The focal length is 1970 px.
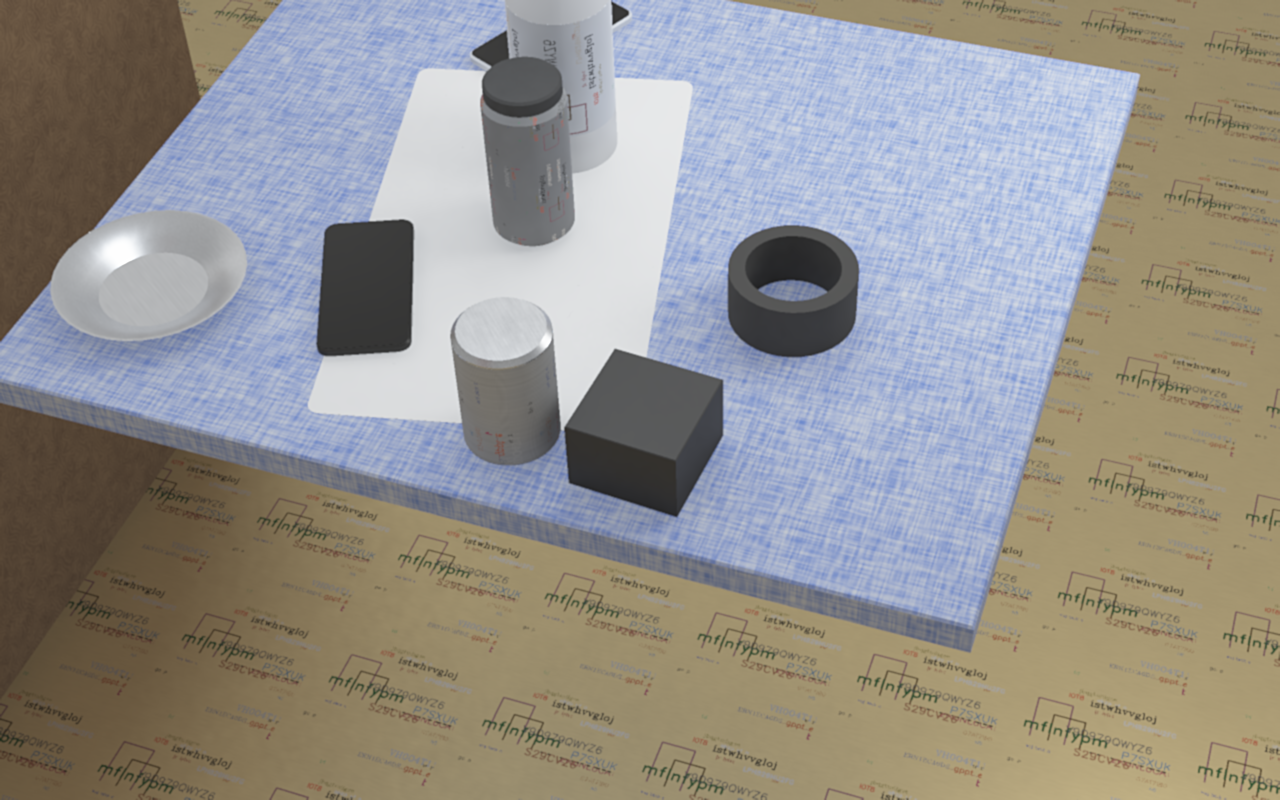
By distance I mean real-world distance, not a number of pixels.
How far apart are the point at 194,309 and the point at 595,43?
1.289ft

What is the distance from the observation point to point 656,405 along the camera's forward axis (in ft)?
4.681

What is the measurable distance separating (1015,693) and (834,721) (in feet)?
0.644

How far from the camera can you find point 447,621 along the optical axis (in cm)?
218.3

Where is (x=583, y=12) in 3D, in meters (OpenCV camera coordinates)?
(-0.046, -0.314, 1.599)

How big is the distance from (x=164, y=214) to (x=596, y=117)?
1.223ft

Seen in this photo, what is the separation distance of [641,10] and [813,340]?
1.614 feet

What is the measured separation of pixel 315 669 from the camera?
2.142m

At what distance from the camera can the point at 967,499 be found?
143.7 cm

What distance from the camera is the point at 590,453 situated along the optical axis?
1.423 metres

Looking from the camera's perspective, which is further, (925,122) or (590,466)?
(925,122)

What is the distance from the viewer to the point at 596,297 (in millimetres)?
1599

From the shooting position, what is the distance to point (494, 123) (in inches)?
61.25

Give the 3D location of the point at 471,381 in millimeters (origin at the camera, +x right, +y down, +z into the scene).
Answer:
(-121, -13, 1414)

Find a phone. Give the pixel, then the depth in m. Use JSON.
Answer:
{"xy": [366, 288], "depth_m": 1.603}

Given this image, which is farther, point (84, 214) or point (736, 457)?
point (84, 214)

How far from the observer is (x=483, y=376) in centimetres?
140.3

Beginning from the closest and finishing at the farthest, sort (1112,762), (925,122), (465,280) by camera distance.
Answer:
1. (465,280)
2. (925,122)
3. (1112,762)

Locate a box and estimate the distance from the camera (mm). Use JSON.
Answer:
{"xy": [644, 432], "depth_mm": 1408}
